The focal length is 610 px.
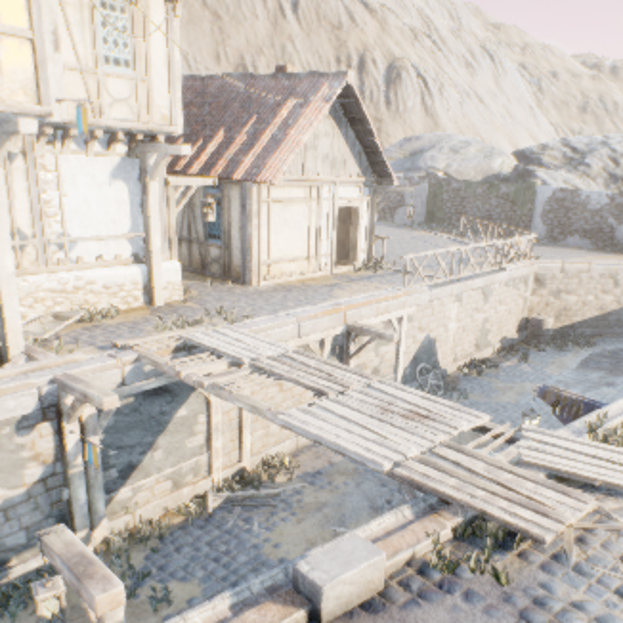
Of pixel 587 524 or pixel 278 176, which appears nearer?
pixel 587 524

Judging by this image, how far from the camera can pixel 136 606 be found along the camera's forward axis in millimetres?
9750

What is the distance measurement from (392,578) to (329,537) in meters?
6.36

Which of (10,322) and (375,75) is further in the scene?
(375,75)

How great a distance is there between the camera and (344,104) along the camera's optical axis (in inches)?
768

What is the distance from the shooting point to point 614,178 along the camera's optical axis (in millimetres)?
37652

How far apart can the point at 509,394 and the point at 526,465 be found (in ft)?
41.7

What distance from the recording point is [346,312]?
15847 mm

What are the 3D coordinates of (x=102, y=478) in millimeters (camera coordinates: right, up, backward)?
(-3683, -3054, -11161)

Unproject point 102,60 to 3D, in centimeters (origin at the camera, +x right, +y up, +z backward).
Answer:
(-410, 495, -1350)

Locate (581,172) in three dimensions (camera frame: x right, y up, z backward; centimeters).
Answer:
(1737, 867, -3841)

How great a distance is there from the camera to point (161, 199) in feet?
51.5

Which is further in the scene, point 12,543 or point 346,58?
point 346,58

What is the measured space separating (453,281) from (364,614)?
16.6 meters

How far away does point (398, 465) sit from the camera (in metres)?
7.41

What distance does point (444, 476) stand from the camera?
692cm

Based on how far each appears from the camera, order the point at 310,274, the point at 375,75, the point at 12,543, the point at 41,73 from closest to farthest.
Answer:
the point at 41,73 → the point at 12,543 → the point at 310,274 → the point at 375,75

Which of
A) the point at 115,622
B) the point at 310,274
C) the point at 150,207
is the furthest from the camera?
the point at 310,274

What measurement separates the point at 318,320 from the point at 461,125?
192 feet

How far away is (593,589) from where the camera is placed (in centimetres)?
534

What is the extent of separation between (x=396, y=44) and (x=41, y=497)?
239 ft

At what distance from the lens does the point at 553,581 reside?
215 inches

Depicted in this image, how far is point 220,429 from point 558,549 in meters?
8.48
